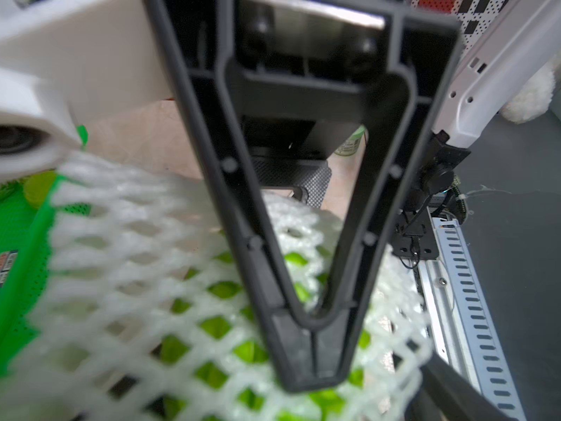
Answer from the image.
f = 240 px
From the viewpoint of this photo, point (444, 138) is 10 in away.
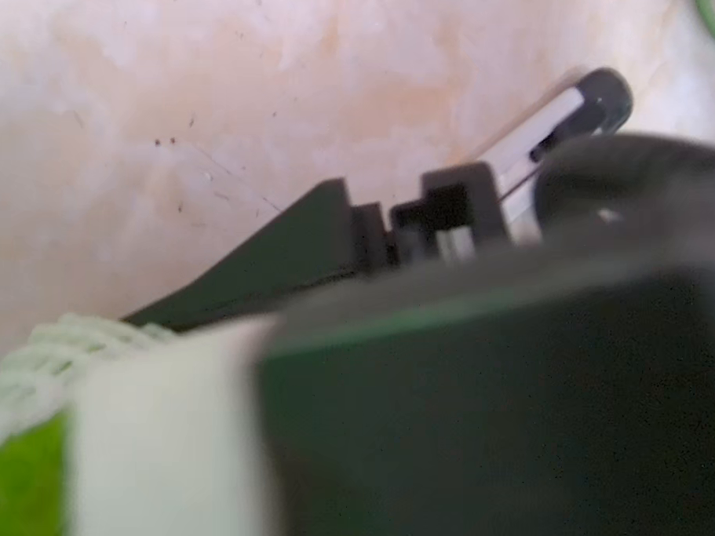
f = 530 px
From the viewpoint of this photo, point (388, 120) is 9 in away.
